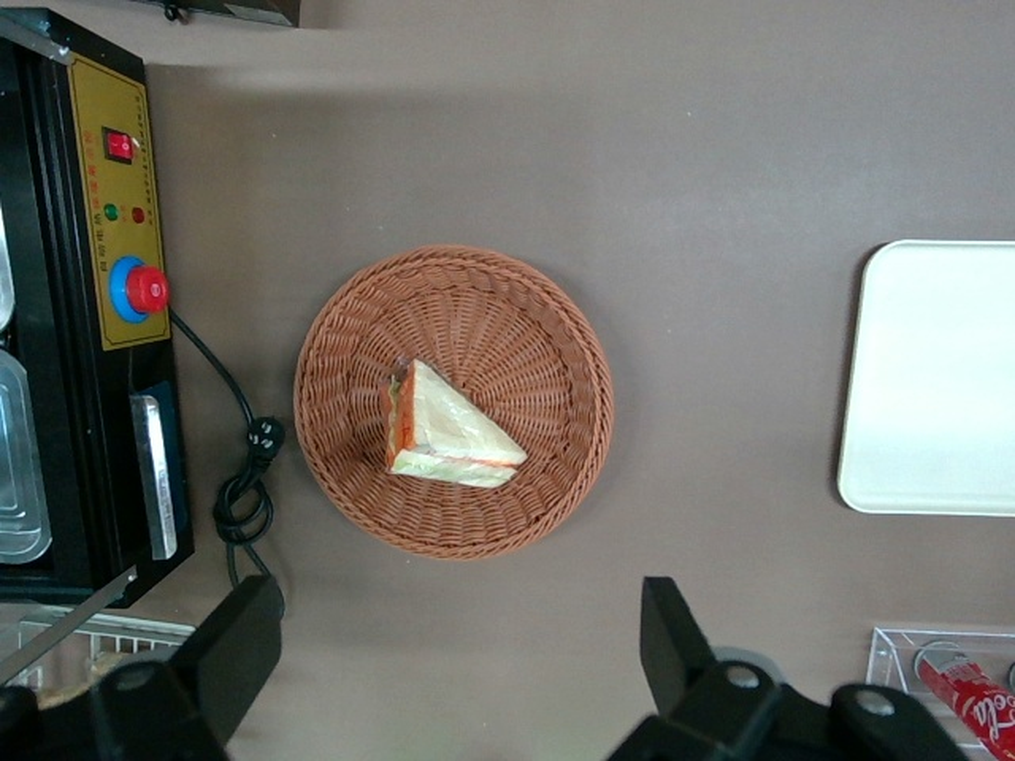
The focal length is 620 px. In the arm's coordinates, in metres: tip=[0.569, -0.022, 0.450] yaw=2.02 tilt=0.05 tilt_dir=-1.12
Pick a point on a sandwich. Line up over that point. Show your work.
Sandwich: at (446, 427)
Where the gripper would land: (520, 369)
Gap right in the image ≈ -0.061 m
Gap up in the image ≈ -0.039 m
Image right, in the arm's axes = (cos(yaw), sin(yaw)) = (cos(2.02), sin(2.02)) = (-0.434, 0.901)
Image up, in the arm's axes = (-sin(yaw), cos(yaw)) = (-0.901, -0.434)
Move = gap right * image right + gap up * image up = -0.061 * (-0.434, 0.901) + (-0.039) * (-0.901, -0.434) = (0.062, -0.038) m
Target = tip + move = (0.569, -0.022) + (0.062, -0.038) = (0.631, -0.060) m
Distance to move = sqrt(0.062^2 + (-0.038)^2) = 0.073 m
Lined up to begin with (within 0.02 m)? 0.073 >= 0.02, so no
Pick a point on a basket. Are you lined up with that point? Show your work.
Basket: at (524, 324)
Where the gripper would land: (520, 369)
Gap right in the image ≈ 0.003 m
Gap up in the image ≈ 0.043 m
Image right, in the arm's axes = (cos(yaw), sin(yaw)) = (cos(2.02), sin(2.02)) = (-0.434, 0.901)
Image up, in the arm's axes = (-sin(yaw), cos(yaw)) = (-0.901, -0.434)
Move = gap right * image right + gap up * image up = 0.003 * (-0.434, 0.901) + 0.043 * (-0.901, -0.434) = (-0.040, -0.016) m
Target = tip + move = (0.569, -0.022) + (-0.040, -0.016) = (0.529, -0.038) m
Distance to move = sqrt((-0.040)^2 + (-0.016)^2) = 0.043 m
Lined up (within 0.02 m)? 0.043 >= 0.02, so no
